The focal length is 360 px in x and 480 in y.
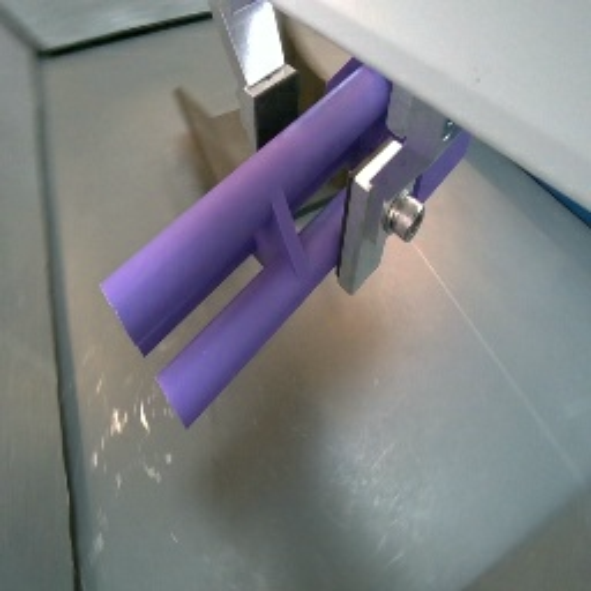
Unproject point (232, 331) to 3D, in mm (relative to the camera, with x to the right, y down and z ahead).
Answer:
(-17, 8, 110)

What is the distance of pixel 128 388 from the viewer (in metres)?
0.22

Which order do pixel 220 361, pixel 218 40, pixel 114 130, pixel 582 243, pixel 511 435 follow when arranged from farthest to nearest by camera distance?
pixel 218 40 → pixel 114 130 → pixel 582 243 → pixel 511 435 → pixel 220 361

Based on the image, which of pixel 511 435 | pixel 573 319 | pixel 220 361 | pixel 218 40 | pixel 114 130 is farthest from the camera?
pixel 218 40

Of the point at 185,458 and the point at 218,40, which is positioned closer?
the point at 185,458

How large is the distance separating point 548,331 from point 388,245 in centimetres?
11.4

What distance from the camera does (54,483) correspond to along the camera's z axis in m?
0.18

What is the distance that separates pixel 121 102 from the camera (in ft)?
1.19

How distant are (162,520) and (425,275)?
20.6 cm

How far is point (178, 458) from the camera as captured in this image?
0.653ft

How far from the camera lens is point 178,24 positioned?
43.9cm

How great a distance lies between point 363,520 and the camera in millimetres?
185

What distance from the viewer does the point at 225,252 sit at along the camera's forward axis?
10.6 cm

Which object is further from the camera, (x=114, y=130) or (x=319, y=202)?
(x=114, y=130)

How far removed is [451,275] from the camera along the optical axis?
10.30 inches

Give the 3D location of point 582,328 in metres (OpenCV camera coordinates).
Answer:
(0.198, 0.016, 0.241)

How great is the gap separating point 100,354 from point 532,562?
248 millimetres

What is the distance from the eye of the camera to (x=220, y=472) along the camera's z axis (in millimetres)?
196

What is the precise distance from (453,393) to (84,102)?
0.39m

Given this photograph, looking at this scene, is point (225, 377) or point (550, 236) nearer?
point (225, 377)

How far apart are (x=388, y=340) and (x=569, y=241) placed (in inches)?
6.61

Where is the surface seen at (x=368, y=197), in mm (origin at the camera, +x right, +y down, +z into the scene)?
(24, -22, 107)

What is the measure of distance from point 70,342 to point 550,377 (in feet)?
1.00
